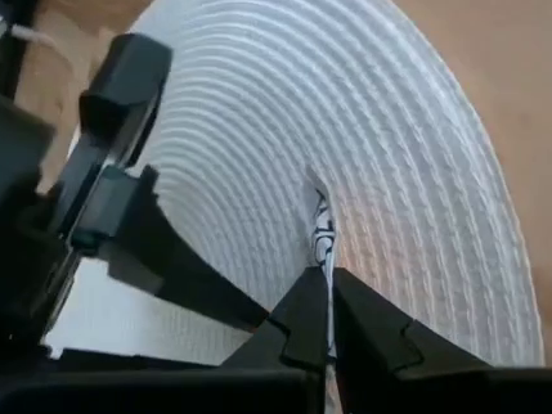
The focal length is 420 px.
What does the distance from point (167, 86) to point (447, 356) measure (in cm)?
22.6

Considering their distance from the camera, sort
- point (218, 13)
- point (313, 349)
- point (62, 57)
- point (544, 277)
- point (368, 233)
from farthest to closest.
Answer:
1. point (62, 57)
2. point (218, 13)
3. point (368, 233)
4. point (544, 277)
5. point (313, 349)

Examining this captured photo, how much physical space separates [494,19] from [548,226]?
60mm

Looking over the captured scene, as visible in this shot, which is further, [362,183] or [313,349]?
[362,183]

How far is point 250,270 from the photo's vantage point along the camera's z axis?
0.178 meters

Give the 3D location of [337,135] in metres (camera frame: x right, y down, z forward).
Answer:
(0.023, -0.026, 0.151)

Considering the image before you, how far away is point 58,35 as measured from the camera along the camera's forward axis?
42.6 centimetres

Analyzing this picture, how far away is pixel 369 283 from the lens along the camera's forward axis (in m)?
0.134

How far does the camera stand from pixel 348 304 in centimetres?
8.0

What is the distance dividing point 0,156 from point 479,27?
0.127m

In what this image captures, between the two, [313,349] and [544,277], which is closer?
[313,349]

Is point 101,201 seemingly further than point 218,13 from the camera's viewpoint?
No

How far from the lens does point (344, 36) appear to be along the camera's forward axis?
0.153 meters

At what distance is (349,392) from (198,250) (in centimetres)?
13.9

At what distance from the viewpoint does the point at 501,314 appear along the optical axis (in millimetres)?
106

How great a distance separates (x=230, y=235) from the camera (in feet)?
0.622

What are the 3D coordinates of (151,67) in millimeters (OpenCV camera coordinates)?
(-46, -51, 154)

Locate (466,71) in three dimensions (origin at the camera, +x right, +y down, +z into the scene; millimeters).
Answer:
(56, -40, 120)

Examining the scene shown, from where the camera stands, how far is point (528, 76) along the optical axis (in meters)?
0.108

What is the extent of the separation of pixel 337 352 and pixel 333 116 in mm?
93

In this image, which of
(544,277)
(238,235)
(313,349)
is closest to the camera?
(313,349)

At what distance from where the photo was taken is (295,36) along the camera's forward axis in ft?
0.562

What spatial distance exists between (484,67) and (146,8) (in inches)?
9.54
